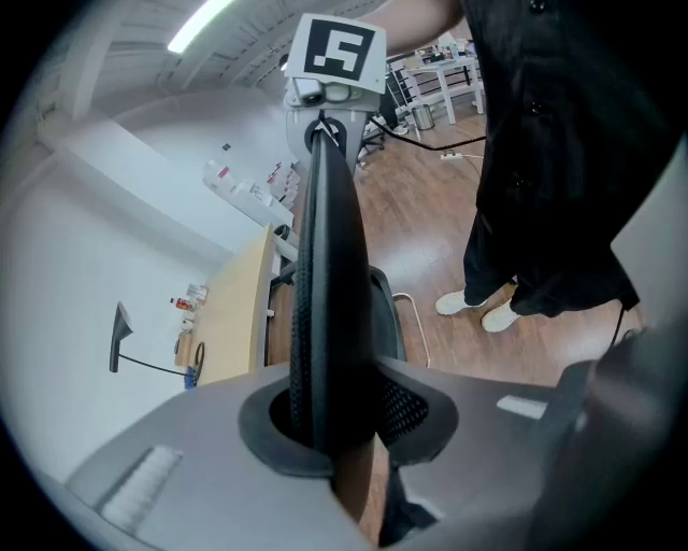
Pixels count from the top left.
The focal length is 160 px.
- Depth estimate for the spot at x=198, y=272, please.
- The depth is 1.2 m.
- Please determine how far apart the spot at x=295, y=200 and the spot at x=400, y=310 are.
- It's about 2.5 m.
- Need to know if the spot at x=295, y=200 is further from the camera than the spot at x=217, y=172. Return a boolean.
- True
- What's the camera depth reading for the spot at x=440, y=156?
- About 1.3 m from the camera.
